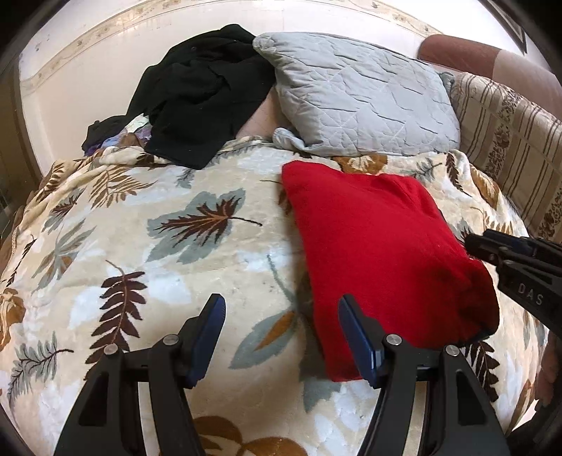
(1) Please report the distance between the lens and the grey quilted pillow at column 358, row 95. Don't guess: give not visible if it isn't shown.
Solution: 33.9 centimeters
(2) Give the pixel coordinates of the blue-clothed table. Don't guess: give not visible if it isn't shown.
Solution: not visible
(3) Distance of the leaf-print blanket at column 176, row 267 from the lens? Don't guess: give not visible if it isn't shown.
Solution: 20.3 centimeters
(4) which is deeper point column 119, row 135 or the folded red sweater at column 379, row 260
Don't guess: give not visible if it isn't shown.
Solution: point column 119, row 135
